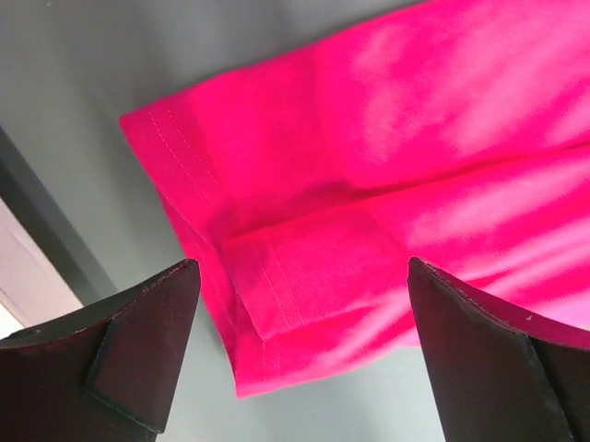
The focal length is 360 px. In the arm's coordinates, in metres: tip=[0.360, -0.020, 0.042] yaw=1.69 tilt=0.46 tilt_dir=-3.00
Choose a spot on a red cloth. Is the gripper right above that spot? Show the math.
Red cloth: pixel (425, 133)
Spot straight below the gripper: (302, 260)
Error right in the picture ~ 0.050 m
Error up in the picture ~ 0.051 m
Picture right, in the arm's axes = (cos(yaw), sin(yaw)) = (cos(1.69), sin(1.69)) = (-0.119, 0.993)
Picture up, in the arm's axes = (-sin(yaw), cos(yaw)) = (-0.993, -0.119)
Move = error right * picture right + error up * picture up = 0.050 * (-0.119, 0.993) + 0.051 * (-0.993, -0.119) = (-0.057, 0.044) m
New position = tip + move = (0.360, -0.020) + (-0.057, 0.044) = (0.303, 0.024) m
Distance to move = sqrt((-0.057)**2 + 0.044**2) = 0.072 m
Lined up (within 0.02 m)? 0.072 >= 0.02, so no
